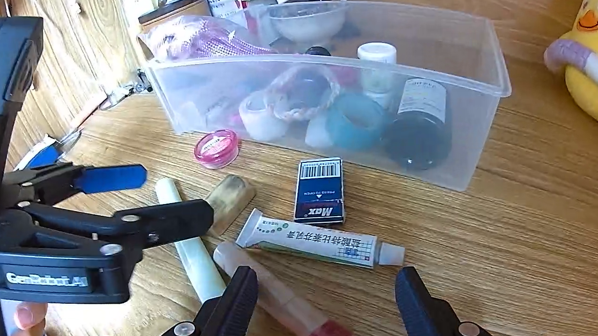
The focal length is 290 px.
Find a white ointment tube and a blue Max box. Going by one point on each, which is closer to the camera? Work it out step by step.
White ointment tube: pixel (316, 244), depth ≈ 13.7 cm
Blue Max box: pixel (320, 192), depth ≈ 16.6 cm
Compare the depths: 13.7 < 16.6
Closer to the camera: white ointment tube
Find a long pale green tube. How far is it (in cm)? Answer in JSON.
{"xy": [189, 247], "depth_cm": 14.4}
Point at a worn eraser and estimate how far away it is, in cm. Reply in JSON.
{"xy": [229, 195], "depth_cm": 16.9}
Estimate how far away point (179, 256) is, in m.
0.156
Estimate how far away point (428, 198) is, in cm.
16.3
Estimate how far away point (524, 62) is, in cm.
28.5
